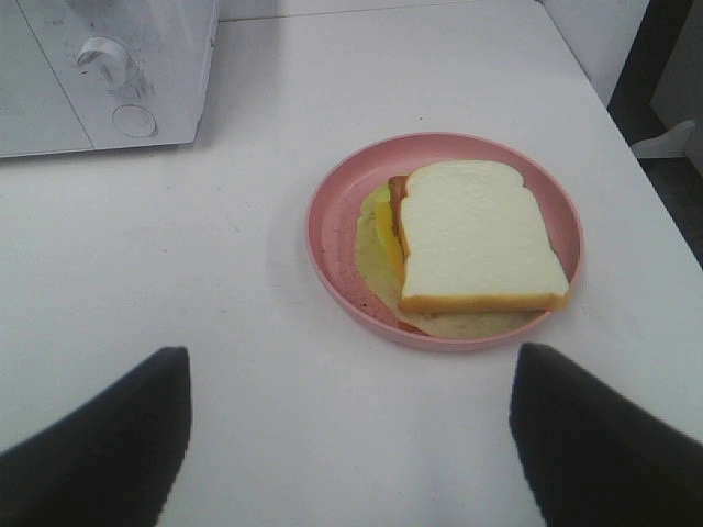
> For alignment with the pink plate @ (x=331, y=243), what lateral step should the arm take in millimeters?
left: 10 mm
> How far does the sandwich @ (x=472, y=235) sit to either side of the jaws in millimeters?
right: 91 mm
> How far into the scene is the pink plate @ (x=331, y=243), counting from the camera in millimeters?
445 mm
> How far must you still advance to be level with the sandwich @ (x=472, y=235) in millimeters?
260 mm
